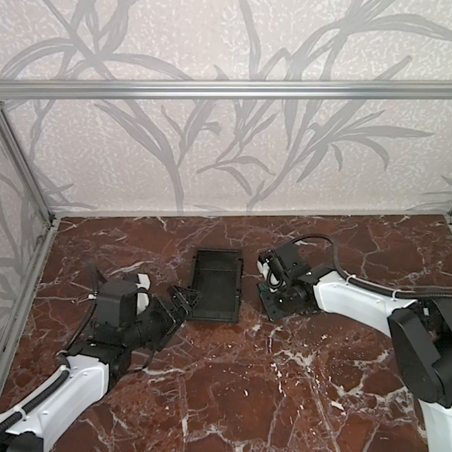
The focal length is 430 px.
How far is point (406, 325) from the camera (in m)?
0.548
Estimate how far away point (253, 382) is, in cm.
92.4
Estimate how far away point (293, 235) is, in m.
1.193
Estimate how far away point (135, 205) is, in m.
1.261
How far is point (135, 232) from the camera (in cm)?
120.3
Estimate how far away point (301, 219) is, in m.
1.234
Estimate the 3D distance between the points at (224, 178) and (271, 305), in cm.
43.4
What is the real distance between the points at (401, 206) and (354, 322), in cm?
45.3
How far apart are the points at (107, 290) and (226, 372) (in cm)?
37.1
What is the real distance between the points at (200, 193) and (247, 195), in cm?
13.4
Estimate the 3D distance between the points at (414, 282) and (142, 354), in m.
0.694
